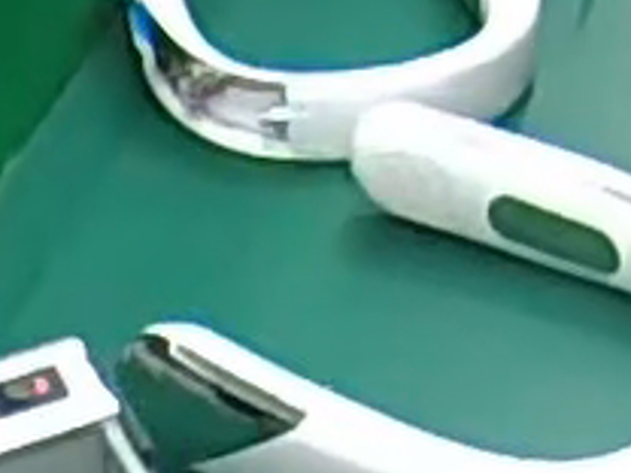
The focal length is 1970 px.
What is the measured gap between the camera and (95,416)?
0.543 metres

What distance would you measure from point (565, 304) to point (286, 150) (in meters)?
0.155

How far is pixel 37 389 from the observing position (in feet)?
1.798

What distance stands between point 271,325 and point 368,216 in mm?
64

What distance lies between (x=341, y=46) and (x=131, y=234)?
0.587 ft

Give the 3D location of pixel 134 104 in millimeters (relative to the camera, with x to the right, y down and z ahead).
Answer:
(-84, -62, 944)

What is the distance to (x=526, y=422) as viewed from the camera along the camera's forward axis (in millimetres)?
833

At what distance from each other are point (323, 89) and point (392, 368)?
0.131 meters

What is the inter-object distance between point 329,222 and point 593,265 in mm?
126

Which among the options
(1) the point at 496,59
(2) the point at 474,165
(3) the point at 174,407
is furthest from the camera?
(1) the point at 496,59

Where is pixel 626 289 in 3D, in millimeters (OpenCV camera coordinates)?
(127, 22, 800)

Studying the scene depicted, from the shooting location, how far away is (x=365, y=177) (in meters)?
0.850

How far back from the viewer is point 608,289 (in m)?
0.807

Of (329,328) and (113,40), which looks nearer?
(329,328)

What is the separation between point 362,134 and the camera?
2.768ft

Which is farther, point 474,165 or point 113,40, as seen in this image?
point 113,40

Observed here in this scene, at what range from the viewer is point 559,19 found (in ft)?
3.348

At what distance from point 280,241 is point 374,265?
44 millimetres

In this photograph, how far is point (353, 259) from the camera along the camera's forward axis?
0.859 metres

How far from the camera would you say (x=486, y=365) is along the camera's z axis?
839mm

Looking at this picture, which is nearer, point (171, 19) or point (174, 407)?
point (174, 407)

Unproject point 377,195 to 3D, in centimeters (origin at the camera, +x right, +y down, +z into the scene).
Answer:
(2.7, -1.8, 85.0)

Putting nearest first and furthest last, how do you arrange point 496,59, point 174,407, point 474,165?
1. point 174,407
2. point 474,165
3. point 496,59
